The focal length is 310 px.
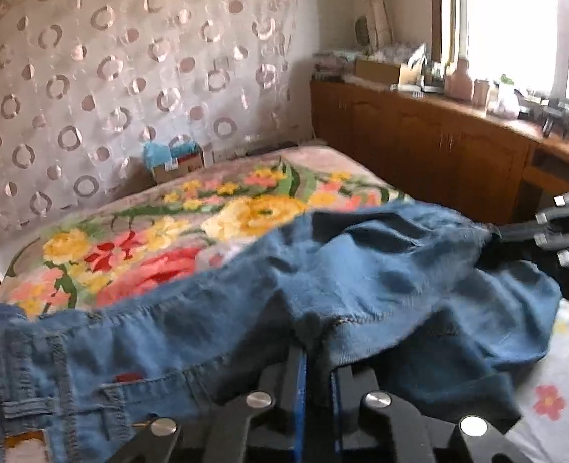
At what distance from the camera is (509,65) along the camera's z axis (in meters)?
1.168

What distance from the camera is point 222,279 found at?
9.89 inches

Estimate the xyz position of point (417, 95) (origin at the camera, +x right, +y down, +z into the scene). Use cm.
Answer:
(64.1, -69.4, 133.9)

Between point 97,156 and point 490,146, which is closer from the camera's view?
point 490,146

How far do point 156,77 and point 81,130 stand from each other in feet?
1.697

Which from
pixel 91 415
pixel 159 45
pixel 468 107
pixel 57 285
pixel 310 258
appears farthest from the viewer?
pixel 159 45

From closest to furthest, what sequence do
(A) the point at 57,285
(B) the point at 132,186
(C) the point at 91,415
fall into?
(C) the point at 91,415
(A) the point at 57,285
(B) the point at 132,186

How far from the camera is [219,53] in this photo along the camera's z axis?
159.7 centimetres

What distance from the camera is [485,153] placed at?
106.1 cm

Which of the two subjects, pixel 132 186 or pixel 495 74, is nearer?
pixel 495 74

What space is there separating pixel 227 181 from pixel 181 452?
116.3cm

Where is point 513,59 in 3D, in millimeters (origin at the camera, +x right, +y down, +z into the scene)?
(1181, -979, 1133)

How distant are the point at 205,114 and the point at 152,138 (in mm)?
350

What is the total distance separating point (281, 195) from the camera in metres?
1.049

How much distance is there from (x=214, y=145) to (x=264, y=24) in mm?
835

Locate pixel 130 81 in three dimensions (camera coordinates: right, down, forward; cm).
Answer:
(-88.9, -85.6, 145.3)

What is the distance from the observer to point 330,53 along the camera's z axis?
1.743 metres

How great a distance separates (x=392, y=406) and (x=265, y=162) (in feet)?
4.181

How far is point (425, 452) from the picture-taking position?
0.055 meters

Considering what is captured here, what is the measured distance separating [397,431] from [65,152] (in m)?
1.945

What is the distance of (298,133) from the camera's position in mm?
2086

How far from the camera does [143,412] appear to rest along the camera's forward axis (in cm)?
16.5

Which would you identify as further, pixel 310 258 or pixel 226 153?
pixel 226 153
